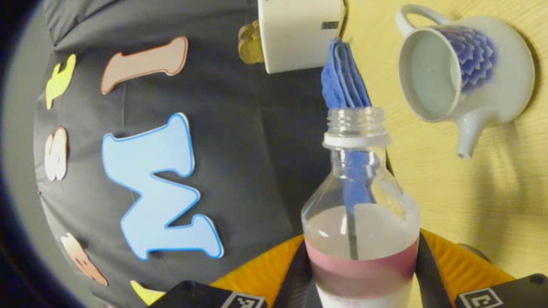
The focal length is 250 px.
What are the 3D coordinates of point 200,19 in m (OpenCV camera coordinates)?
(-0.281, -0.467, 0.649)

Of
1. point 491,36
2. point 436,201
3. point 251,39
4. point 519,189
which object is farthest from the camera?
point 251,39

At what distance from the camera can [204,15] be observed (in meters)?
0.651

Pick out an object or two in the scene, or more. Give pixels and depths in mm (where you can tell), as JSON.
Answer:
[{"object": "white-and-blue teapot", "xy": [469, 72], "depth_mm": 88}, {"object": "clear water bottle", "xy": [361, 249]}, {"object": "toaster", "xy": [299, 25], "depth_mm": 401}]

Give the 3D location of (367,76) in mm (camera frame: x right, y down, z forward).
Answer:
(160, -157, 381)

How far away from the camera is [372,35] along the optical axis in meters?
0.321

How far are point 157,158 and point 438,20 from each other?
0.633 metres

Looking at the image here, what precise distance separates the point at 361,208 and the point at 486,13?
200 millimetres

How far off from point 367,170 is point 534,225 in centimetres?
17.5

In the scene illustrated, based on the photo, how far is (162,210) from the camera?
0.554 m

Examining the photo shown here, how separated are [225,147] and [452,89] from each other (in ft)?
1.653

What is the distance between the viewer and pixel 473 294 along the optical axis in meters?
0.049

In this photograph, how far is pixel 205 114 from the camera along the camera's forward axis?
58.6 centimetres

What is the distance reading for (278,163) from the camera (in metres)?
0.564

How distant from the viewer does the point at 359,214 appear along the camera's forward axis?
97 millimetres

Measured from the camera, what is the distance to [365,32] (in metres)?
0.344

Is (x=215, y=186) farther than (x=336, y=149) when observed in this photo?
Yes
